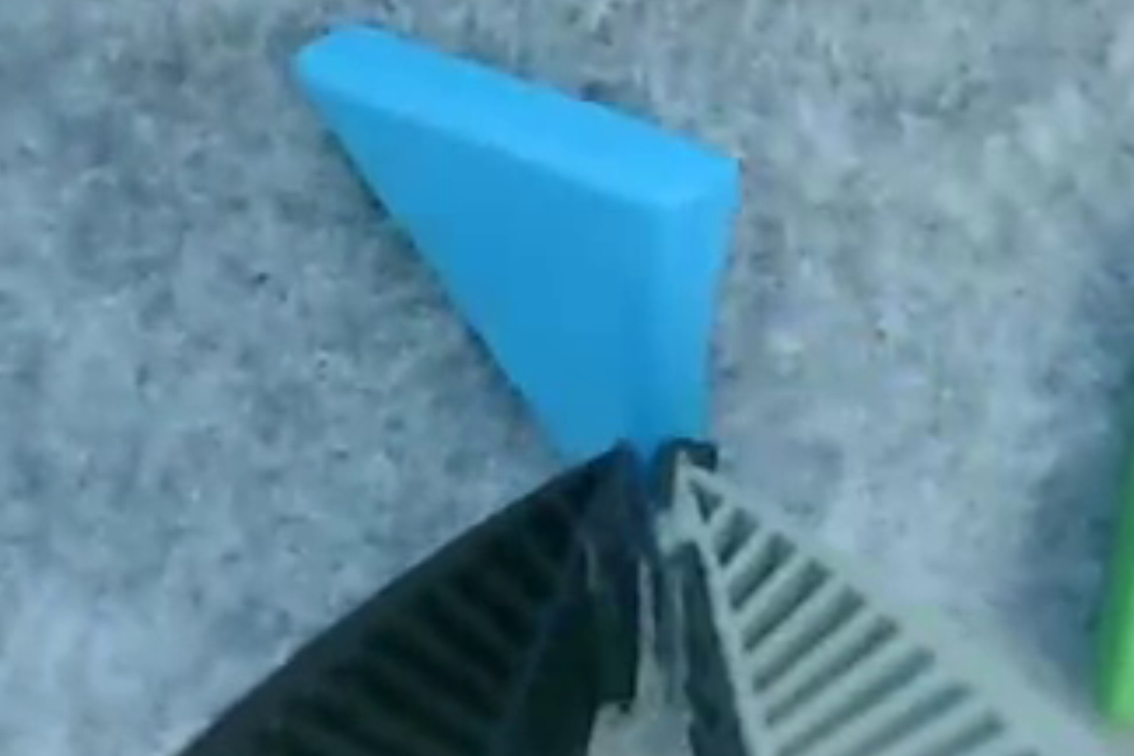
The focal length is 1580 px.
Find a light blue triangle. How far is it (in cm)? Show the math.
Location: (572, 225)
Endpoints: (445, 284), (661, 130)
Apparent size = √((661 − 445)² + (284 − 130)²) = 265 px
Real size ≈ 2.1 cm
Distance = focal length × real size / apparent size = 1580 × 2.1 / 265 = 12.5 cm
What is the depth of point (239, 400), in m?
0.132
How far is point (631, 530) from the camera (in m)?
0.120
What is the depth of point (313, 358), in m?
0.131
